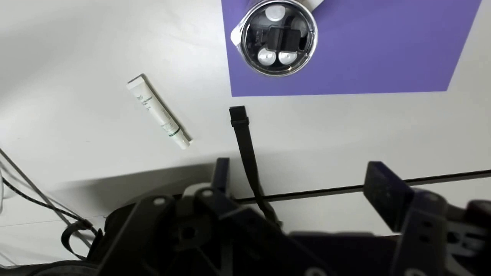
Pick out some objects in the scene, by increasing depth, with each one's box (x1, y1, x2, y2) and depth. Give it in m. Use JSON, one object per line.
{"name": "purple paper sheet", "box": [222, 0, 481, 97], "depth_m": 0.394}
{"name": "white tube", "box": [127, 76, 189, 150], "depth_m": 0.444}
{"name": "black strap", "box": [229, 106, 281, 227], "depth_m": 0.475}
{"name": "black strap", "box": [61, 220, 92, 261], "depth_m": 0.672}

